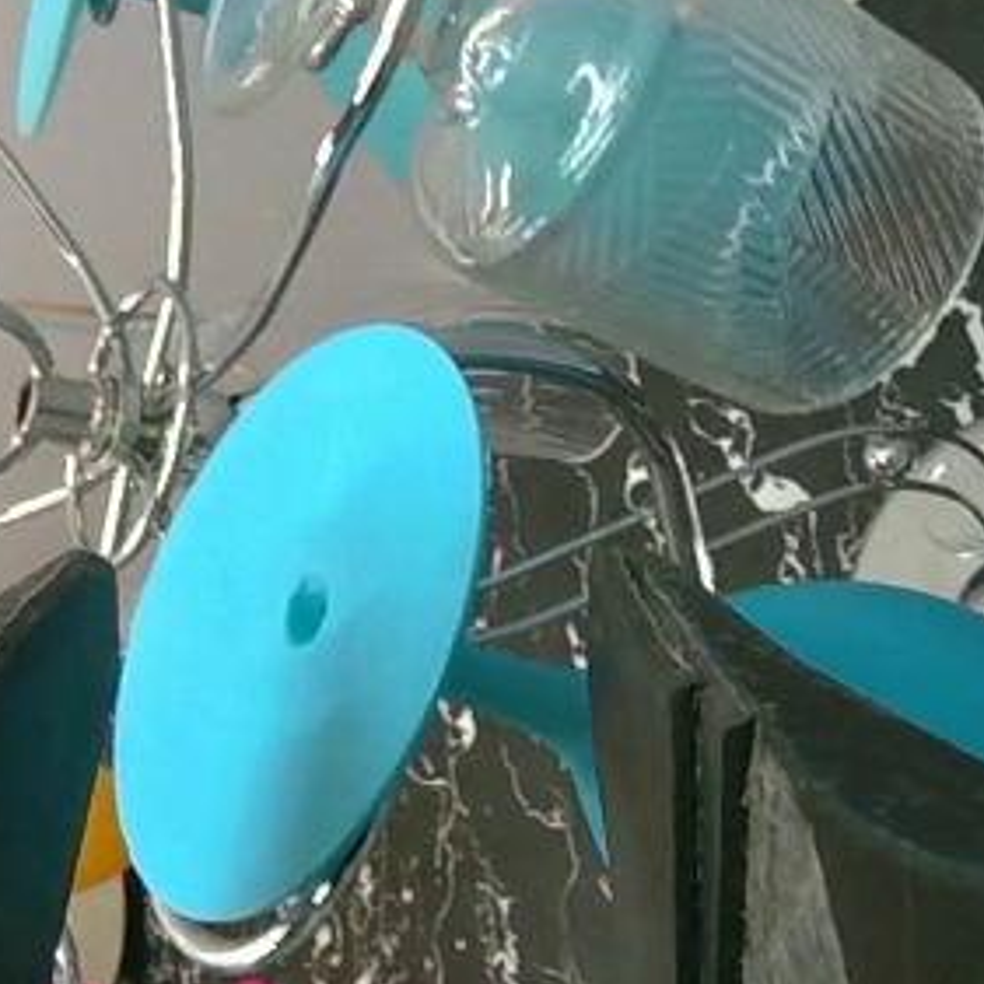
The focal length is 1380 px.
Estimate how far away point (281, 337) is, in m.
0.763
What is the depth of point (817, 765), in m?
0.085
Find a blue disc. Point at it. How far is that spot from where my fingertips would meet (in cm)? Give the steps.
Where the fingertips would meet: pixel (351, 571), depth: about 14.9 cm
Blue disc: pixel (302, 611), depth: about 17.2 cm
Ahead = object depth - fingertip depth = 17.2 - 14.9 = 2.3 cm
Right of the fingertips: about -0.7 cm
Down from the fingertips: about 0.8 cm
Straight-line distance = sqrt(ahead^2 + right^2 + down^2) = sqrt(2.3^2 + (-0.7)^2 + 0.8^2) = 2.5 cm
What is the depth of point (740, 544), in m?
0.555
